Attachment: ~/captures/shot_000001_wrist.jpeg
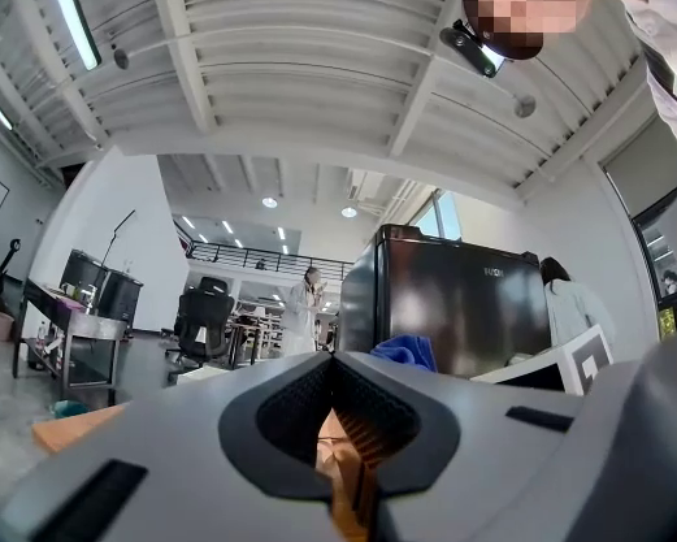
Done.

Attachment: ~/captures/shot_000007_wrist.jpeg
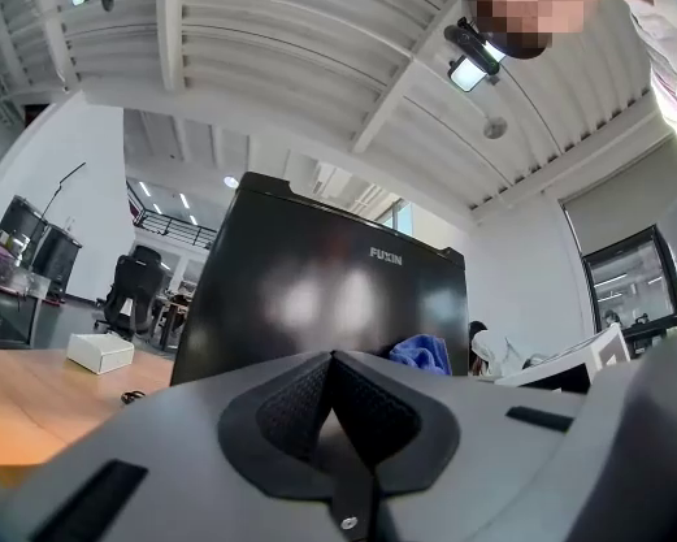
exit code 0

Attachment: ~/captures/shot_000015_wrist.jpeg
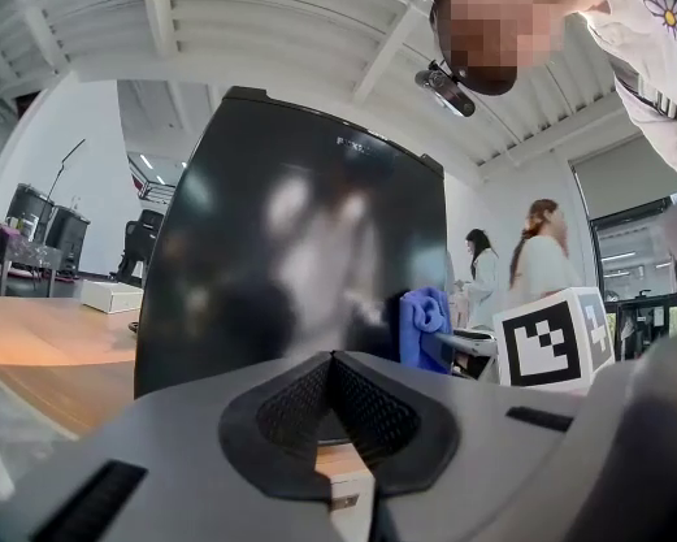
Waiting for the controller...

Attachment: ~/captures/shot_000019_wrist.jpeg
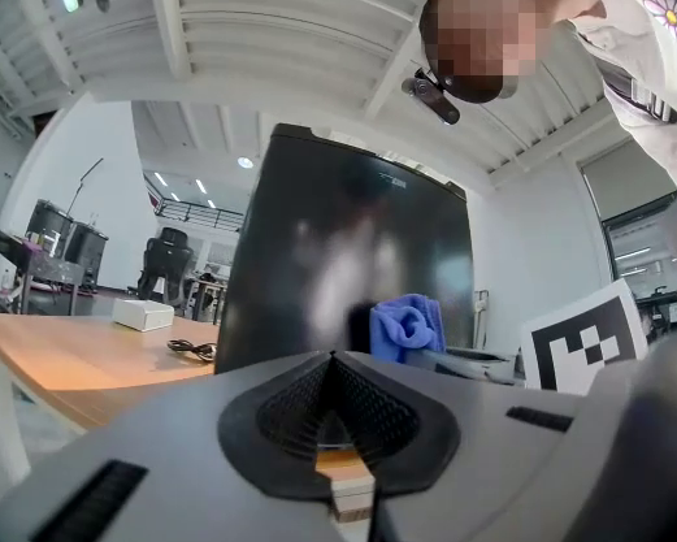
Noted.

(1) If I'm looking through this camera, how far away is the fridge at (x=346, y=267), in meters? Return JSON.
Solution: {"estimate_m": 0.3}
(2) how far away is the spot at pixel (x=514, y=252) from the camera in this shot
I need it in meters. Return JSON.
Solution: {"estimate_m": 1.9}
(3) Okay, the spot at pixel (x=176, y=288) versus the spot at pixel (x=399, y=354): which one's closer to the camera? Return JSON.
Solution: {"estimate": "spot at pixel (x=399, y=354)"}
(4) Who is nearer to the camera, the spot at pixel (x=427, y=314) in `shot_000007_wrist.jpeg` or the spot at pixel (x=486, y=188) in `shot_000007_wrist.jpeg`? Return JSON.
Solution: {"estimate": "spot at pixel (x=427, y=314) in `shot_000007_wrist.jpeg`"}
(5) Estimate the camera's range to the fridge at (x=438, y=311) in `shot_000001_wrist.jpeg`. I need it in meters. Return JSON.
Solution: {"estimate_m": 0.3}
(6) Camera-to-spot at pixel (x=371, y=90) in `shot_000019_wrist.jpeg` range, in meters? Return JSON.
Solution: {"estimate_m": 1.4}
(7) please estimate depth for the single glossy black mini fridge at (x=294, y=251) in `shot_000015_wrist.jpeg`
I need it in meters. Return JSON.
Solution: {"estimate_m": 0.2}
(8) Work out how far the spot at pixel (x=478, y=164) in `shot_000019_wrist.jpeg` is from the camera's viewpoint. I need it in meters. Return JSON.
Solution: {"estimate_m": 2.1}
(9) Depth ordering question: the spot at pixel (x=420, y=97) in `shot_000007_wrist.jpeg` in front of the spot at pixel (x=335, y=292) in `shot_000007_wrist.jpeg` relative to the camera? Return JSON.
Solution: {"estimate": false}
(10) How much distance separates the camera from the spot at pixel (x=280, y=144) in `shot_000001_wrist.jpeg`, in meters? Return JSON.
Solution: {"estimate_m": 1.6}
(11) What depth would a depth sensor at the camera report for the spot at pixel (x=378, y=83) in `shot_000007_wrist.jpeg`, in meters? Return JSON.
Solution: {"estimate_m": 1.2}
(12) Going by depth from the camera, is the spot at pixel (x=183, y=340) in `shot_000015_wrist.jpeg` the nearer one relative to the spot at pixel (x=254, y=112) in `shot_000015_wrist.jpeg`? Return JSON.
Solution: {"estimate": true}
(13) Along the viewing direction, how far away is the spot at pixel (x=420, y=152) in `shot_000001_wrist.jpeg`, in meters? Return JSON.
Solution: {"estimate_m": 1.8}
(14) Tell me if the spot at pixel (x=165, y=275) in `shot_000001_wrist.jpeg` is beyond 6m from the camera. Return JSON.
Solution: {"estimate": false}
